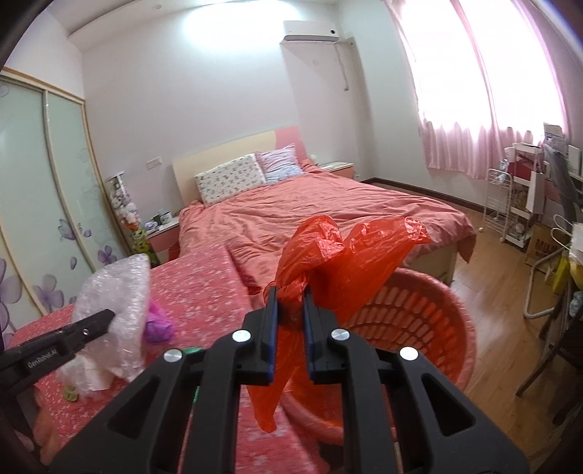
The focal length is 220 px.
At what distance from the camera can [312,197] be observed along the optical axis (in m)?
1.637

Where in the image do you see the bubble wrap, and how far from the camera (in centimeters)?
[117, 303], 14.8 centimeters

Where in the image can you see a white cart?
(510, 204)

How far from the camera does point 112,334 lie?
0.125 metres

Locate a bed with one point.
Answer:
(310, 212)

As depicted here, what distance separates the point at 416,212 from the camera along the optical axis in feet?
3.337

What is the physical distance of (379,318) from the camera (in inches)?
15.45

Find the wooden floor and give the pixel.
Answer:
(510,383)

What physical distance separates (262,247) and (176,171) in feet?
5.457

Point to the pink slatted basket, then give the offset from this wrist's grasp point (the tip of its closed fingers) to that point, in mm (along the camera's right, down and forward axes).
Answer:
(437,328), offset (234, 107, 151)

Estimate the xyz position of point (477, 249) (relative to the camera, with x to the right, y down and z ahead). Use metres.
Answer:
(1.443, 0.087, 1.279)

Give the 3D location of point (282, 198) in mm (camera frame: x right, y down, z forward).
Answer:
(-69, -325, 1800)

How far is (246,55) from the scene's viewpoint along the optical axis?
1972 mm

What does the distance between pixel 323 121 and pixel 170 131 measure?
1892mm

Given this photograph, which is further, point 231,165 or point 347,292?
point 231,165

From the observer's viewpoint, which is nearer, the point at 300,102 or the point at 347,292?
the point at 347,292

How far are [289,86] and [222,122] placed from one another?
0.952 m

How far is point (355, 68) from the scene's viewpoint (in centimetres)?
243.8

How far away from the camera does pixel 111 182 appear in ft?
5.878

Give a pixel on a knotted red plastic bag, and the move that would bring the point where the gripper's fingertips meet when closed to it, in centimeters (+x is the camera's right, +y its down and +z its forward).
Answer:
(339, 255), offset (2.5, -2.7, -1.2)

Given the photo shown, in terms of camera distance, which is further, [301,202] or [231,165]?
[231,165]

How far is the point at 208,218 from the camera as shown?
1.760 metres

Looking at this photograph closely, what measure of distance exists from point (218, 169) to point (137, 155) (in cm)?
99.5
